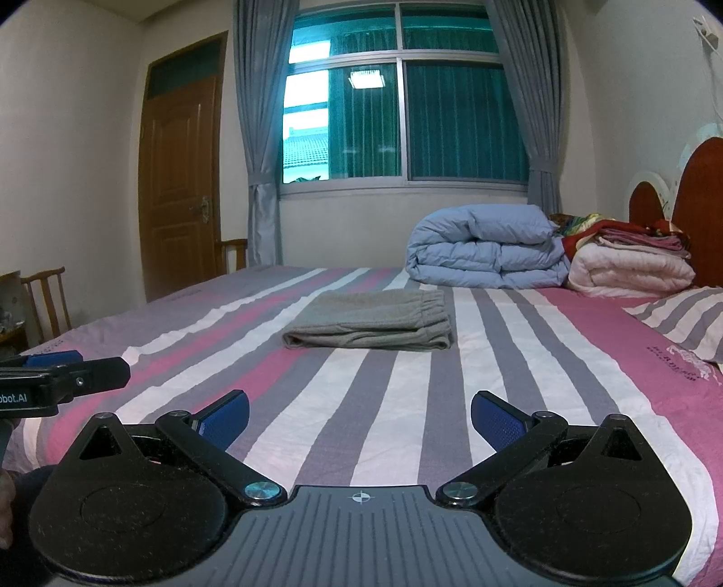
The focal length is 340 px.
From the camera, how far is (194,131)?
6.118 feet

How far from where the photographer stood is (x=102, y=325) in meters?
0.664

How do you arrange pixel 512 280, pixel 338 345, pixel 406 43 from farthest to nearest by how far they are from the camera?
pixel 406 43 → pixel 512 280 → pixel 338 345

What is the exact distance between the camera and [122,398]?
36.5 cm

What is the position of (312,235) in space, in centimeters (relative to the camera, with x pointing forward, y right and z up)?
(196.1, -30.5, 46.2)

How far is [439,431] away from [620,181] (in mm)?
1796

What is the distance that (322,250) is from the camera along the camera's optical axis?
197.4 centimetres

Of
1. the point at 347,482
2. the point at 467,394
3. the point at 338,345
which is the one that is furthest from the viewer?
the point at 338,345

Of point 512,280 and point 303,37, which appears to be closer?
point 512,280

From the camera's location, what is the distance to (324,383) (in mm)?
427

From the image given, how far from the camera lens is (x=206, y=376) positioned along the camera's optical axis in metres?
0.438

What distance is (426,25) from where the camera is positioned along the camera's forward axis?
1.582 m

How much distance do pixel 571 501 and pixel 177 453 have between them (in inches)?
3.44

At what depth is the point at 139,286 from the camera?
2.201m

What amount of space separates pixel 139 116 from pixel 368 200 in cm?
203.5

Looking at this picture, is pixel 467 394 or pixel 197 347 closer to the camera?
pixel 467 394

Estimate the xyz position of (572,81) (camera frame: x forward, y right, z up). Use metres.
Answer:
(1.435, 1.315, 1.459)

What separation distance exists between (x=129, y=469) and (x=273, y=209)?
2.006 m

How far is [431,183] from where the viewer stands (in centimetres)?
181.4

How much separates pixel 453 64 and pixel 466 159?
0.666 meters

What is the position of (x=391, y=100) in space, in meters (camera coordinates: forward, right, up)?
(1.760, 0.170, 1.301)

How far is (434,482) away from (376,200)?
1.801 meters

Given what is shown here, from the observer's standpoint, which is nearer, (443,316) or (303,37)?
(443,316)
